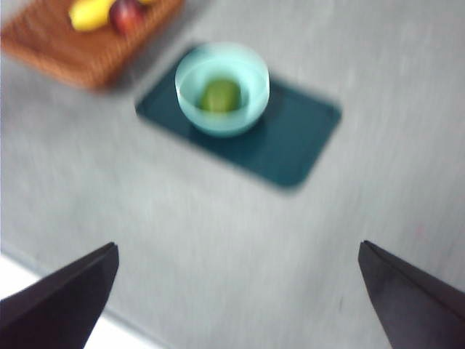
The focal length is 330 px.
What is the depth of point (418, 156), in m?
0.44
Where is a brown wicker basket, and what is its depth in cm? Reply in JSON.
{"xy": [84, 59], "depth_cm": 50.9}
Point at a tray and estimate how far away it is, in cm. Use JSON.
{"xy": [281, 148], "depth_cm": 44.1}
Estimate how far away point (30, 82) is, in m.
0.50
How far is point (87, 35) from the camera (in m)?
0.53
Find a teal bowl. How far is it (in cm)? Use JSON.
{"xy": [208, 62], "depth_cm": 44.0}
